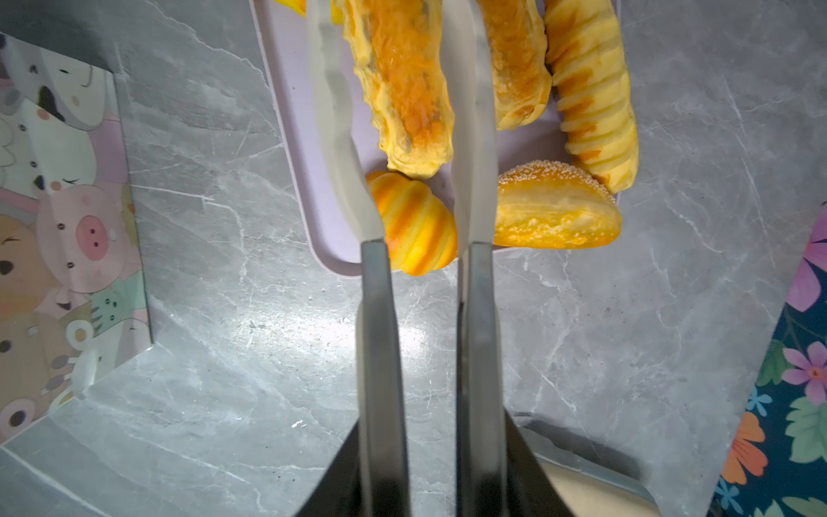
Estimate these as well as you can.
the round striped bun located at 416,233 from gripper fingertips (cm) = 12.4
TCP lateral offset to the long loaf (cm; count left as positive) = 1.6
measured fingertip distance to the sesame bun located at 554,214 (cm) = 15.2
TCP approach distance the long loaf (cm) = 14.6
